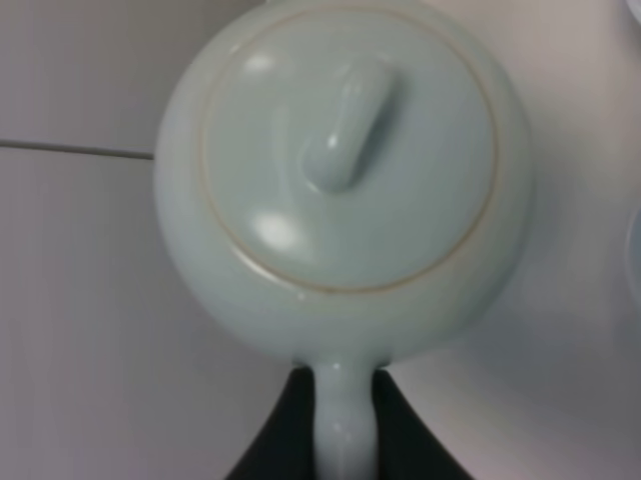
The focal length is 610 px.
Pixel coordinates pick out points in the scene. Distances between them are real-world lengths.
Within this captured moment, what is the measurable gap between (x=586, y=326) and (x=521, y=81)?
0.325ft

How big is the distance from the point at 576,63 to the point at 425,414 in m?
0.16

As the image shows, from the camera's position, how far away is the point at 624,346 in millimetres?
215

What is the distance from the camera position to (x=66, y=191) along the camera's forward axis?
0.39 m

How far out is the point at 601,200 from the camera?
0.22 metres

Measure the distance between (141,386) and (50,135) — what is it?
0.17 m

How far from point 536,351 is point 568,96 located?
0.321 ft

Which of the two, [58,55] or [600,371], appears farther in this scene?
[58,55]

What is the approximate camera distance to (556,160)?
0.23m

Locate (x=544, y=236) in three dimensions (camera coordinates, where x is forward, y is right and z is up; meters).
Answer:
(0.236, 0.084, 0.003)

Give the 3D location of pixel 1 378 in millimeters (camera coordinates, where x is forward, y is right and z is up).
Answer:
(331, -175, -73)

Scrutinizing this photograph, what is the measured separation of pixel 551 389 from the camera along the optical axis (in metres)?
0.23

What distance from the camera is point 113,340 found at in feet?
1.24

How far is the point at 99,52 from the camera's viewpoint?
1.407ft

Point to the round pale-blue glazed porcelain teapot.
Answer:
(341, 170)

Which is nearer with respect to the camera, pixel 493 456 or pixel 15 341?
pixel 493 456

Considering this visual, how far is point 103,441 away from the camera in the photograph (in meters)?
0.36
